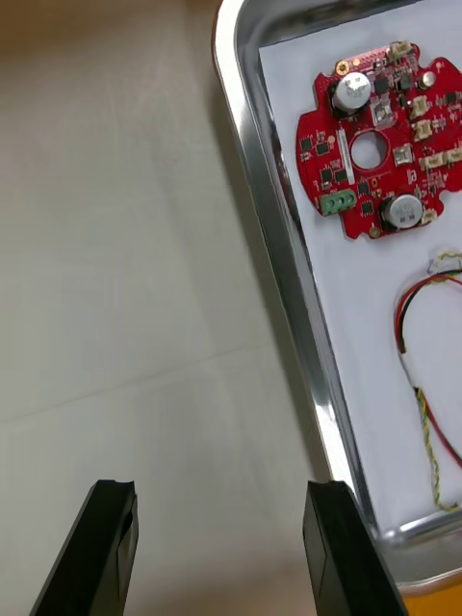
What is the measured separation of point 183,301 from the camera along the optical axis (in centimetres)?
21.0

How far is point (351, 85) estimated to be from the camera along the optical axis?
18.0cm

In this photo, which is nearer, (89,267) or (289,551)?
(89,267)

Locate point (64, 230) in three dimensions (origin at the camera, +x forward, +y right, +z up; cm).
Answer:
(19.8, -8.3, 4.0)

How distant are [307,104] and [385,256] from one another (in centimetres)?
9.2

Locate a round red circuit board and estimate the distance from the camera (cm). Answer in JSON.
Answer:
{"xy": [375, 154], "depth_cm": 19.6}

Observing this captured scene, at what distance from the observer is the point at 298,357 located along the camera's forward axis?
0.197 metres

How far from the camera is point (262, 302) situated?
215 millimetres

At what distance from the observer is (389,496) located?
233 millimetres

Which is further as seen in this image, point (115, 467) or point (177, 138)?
point (115, 467)

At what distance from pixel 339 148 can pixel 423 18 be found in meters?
0.079

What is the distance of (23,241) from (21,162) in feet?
0.129

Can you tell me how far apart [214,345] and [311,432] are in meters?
0.082

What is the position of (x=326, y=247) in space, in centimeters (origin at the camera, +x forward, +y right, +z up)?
(21.1, 5.8, 3.3)

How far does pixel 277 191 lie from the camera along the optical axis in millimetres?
194

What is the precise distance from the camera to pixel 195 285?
8.24 inches

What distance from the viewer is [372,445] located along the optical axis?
0.227 m

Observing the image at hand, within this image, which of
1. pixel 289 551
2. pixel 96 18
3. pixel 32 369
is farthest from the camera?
pixel 289 551
